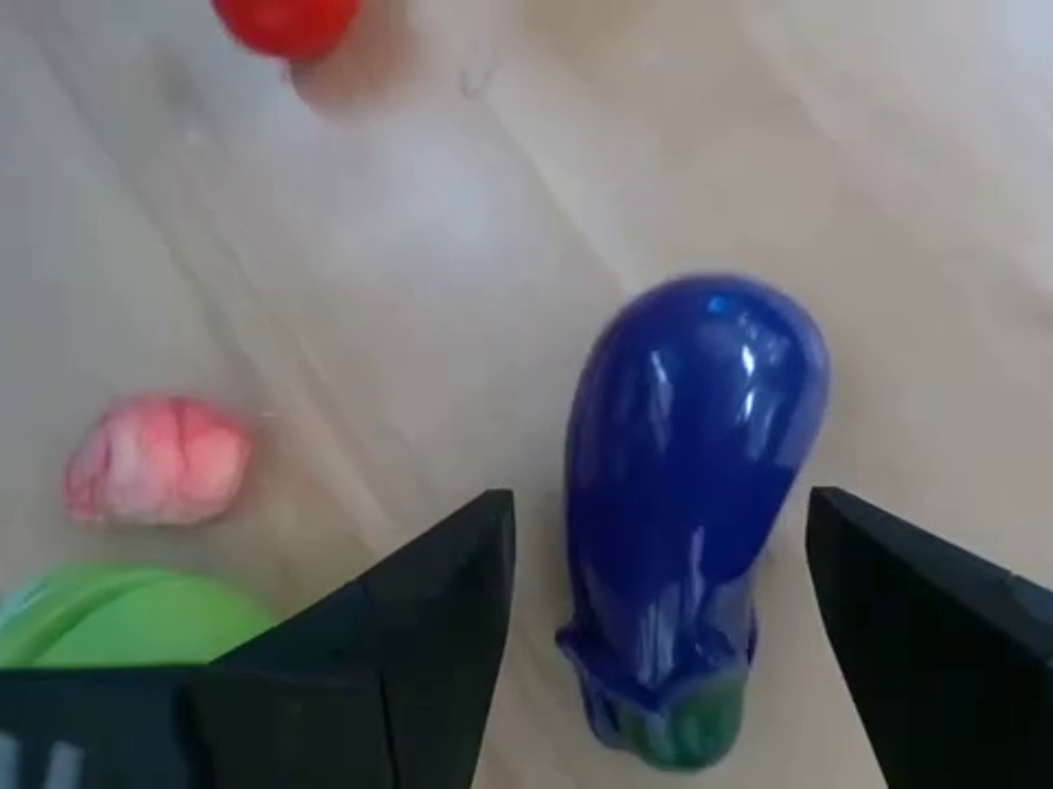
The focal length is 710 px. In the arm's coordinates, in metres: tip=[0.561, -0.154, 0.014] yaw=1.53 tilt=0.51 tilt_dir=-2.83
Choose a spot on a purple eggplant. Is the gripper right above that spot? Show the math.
Purple eggplant: pixel (689, 483)
Going straight down, the gripper lands at: (670, 518)
Gap right in the picture ≈ 0.005 m
Gap up in the picture ≈ 0.005 m
Picture right, in the arm's axes = (cos(yaw), sin(yaw)) = (cos(1.53), sin(1.53)) = (0.041, 0.999)
Picture up, in the arm's axes = (-sin(yaw), cos(yaw)) = (-0.999, 0.041)
Move = gap right * picture right + gap up * picture up = 0.005 * (0.041, 0.999) + 0.005 * (-0.999, 0.041) = (-0.005, 0.005) m
Target = tip + move = (0.561, -0.154) + (-0.005, 0.005) = (0.556, -0.149) m
Length of the move = sqrt((-0.005)^2 + 0.005^2) = 0.007 m
Lined up (within 0.02 m)? 0.007 < 0.02, so yes
